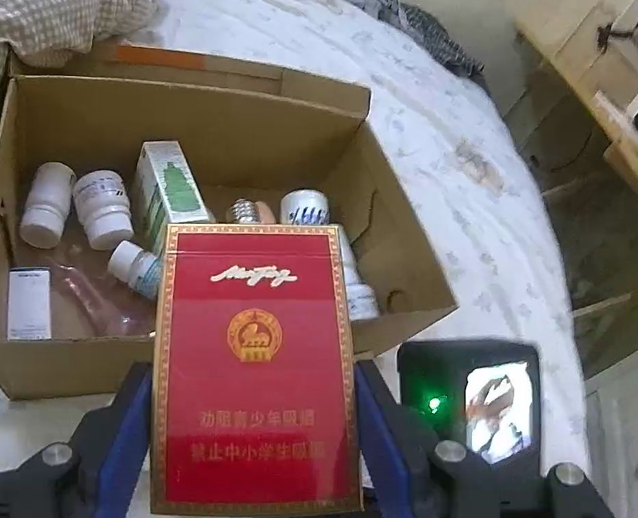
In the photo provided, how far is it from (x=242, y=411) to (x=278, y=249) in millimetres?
48

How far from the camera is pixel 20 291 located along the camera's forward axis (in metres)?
0.204

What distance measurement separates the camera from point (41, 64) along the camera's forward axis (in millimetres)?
237

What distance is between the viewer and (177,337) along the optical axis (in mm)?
107

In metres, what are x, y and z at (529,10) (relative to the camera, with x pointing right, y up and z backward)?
(0.625, 0.685, -0.942)

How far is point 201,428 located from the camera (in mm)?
98

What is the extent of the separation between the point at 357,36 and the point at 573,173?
0.823 m

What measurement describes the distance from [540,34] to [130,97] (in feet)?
3.936

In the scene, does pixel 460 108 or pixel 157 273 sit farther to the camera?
pixel 460 108

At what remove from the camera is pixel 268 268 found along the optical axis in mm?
121

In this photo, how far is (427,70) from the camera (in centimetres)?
82.2

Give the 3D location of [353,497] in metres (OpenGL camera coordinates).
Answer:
(0.011, -0.062, -0.098)

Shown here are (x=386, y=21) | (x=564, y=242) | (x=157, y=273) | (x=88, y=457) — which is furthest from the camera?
(x=564, y=242)

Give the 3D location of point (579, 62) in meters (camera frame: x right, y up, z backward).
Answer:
(0.805, 0.573, -0.998)

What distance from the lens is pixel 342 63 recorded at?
64.7cm

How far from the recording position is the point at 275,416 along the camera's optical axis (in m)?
0.103

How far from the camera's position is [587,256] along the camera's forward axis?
1260 mm

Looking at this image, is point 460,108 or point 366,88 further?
point 460,108

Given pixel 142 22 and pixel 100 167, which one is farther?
pixel 142 22

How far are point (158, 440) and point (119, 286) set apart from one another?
19.4cm

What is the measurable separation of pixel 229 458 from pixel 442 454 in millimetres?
52

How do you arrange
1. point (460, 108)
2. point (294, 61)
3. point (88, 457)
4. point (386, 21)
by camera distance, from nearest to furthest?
point (88, 457), point (294, 61), point (460, 108), point (386, 21)
